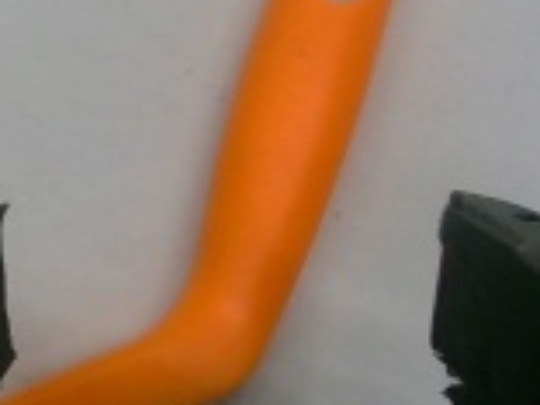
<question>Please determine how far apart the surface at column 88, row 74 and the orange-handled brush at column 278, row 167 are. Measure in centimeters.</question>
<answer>Around 4.8 cm, point to point.</answer>
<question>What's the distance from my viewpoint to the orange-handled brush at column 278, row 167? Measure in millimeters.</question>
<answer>145 mm from the camera.</answer>
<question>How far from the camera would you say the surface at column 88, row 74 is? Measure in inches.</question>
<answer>That's 6.3 in.</answer>
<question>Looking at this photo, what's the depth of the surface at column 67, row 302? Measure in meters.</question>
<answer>About 0.151 m from the camera.</answer>
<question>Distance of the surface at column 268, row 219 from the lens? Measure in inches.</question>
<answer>That's 5.6 in.</answer>
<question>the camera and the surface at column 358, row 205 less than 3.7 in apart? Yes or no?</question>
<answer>No.</answer>
